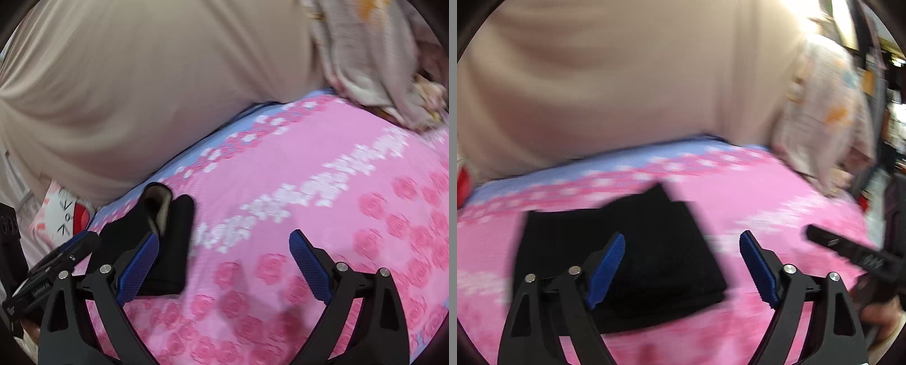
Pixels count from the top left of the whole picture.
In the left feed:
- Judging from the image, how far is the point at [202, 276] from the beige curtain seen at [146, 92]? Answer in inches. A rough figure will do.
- 18 inches.
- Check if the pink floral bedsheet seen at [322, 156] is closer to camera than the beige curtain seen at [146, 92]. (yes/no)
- Yes.
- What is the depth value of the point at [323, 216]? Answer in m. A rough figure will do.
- 0.17 metres.
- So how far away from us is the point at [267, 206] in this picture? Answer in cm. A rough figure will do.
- 23 centimetres.
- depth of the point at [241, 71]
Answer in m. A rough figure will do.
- 0.41 metres.
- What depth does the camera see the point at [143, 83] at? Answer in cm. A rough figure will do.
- 37 centimetres.
